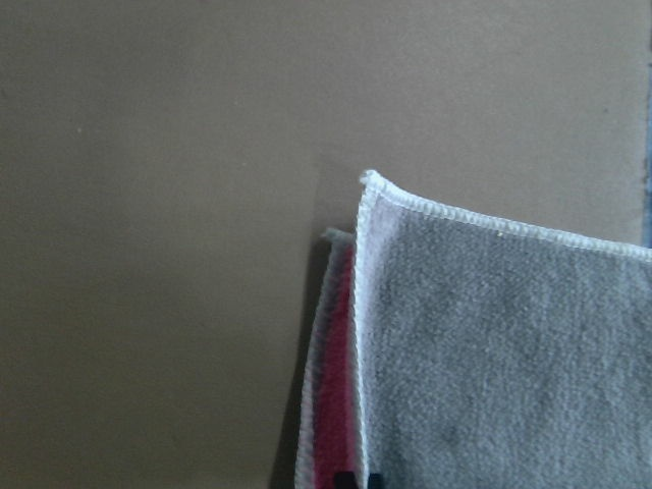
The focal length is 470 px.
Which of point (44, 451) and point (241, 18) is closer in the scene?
point (44, 451)

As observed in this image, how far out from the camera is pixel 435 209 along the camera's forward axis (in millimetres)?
188

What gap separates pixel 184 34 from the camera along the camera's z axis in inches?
7.13

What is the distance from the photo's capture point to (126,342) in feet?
0.537

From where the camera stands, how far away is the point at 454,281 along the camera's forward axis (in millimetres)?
187

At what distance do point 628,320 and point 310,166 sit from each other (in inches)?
5.82

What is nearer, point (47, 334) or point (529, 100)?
point (47, 334)

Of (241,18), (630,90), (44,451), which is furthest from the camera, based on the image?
(630,90)

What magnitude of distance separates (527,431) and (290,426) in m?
0.093

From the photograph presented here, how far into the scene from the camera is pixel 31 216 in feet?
0.537

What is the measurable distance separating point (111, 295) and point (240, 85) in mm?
91

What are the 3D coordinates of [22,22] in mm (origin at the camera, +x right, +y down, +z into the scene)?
(-111, -82, 172)

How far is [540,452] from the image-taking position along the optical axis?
184mm

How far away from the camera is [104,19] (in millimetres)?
177

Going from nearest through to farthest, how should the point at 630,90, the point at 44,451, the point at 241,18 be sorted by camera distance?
1. the point at 44,451
2. the point at 241,18
3. the point at 630,90

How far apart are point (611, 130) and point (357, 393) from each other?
15.9 cm

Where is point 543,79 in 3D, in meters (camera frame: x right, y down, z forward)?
(0.094, -0.073, 0.205)

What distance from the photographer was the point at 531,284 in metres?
0.192

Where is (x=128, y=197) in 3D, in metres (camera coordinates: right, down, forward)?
(-0.071, -0.018, 0.170)

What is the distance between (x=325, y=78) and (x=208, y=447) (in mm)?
144

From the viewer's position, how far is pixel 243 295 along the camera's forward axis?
17.2 cm

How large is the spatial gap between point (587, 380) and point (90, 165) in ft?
0.686
